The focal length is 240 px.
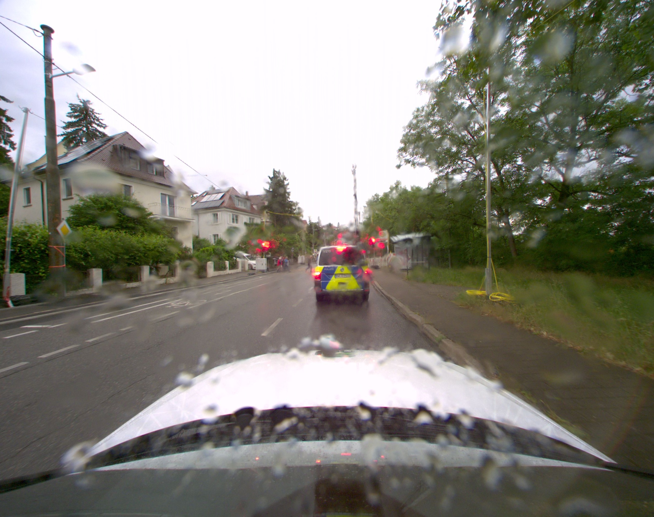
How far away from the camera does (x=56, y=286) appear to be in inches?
341

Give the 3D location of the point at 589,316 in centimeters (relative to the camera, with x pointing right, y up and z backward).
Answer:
(439, -100, -417)

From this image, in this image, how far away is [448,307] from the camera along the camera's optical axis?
6342 mm

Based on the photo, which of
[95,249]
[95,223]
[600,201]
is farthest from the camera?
[95,223]

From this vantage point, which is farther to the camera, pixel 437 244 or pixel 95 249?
pixel 437 244

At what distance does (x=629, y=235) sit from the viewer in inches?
356

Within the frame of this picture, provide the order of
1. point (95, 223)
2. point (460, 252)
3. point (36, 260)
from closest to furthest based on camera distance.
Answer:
point (36, 260) → point (95, 223) → point (460, 252)

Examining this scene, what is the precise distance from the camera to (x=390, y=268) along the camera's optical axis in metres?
19.7

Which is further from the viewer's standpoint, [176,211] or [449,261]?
[176,211]

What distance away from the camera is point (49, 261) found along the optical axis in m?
9.12

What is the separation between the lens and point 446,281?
11662 mm

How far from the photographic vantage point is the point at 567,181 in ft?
40.8

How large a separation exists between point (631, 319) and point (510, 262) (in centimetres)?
1246

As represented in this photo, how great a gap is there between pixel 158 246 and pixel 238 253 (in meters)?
15.1

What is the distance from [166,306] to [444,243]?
17.6 metres

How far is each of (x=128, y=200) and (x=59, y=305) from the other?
1142 cm

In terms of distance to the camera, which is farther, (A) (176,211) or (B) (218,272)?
(A) (176,211)

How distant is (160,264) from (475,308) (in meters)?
15.5

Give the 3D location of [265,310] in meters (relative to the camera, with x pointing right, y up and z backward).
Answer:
(-1.96, -1.55, -7.20)

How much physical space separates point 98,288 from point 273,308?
8.60m

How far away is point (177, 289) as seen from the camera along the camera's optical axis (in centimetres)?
1196

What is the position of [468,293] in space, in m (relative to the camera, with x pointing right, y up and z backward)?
(3.54, -0.93, -6.32)

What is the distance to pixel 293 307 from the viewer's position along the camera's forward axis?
7.66 m
